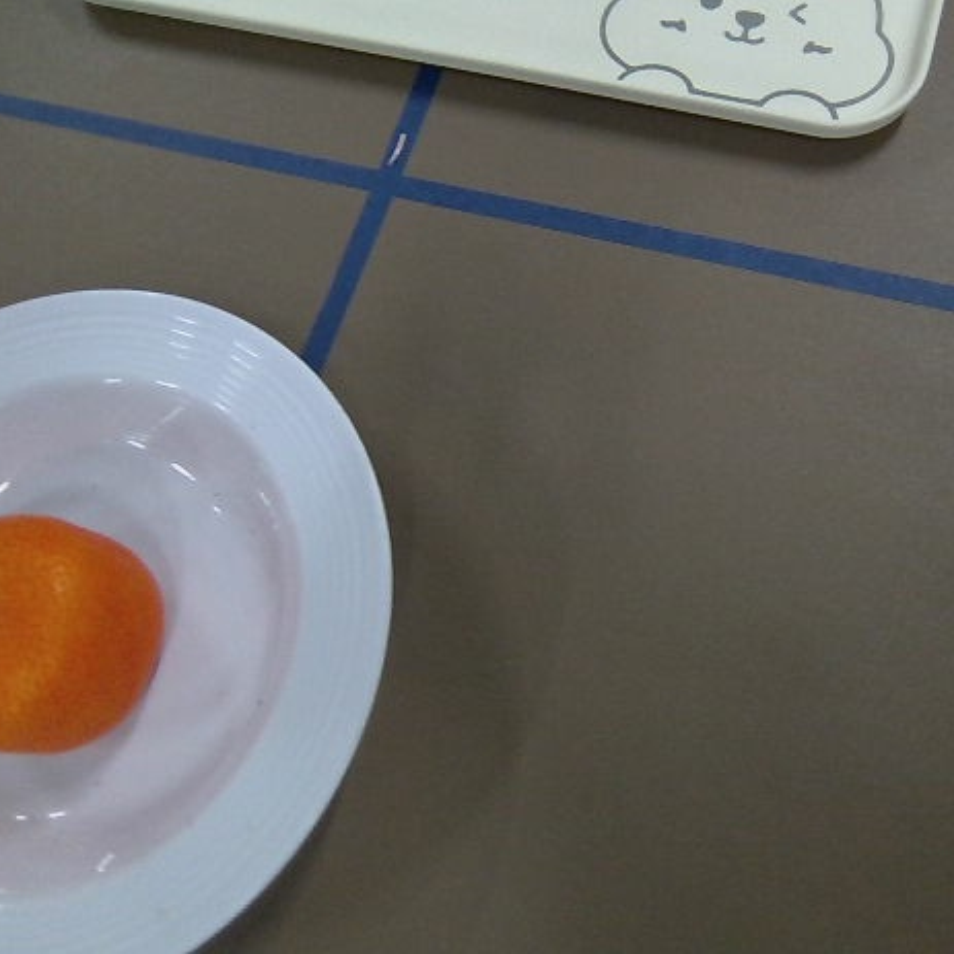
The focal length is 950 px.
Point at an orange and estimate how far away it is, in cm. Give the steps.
Position in the image: (46, 604)
Edge pixels: (49, 518), (49, 751)
Size in pixels = 751 - 518 = 233 px
Physical size: about 6.8 cm
Depth = focal length * physical size / size in pixels = 950 * 6.8 / 233 = 27.7 cm
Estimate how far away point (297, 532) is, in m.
0.296
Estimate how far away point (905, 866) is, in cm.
27.7
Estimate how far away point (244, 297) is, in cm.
36.1
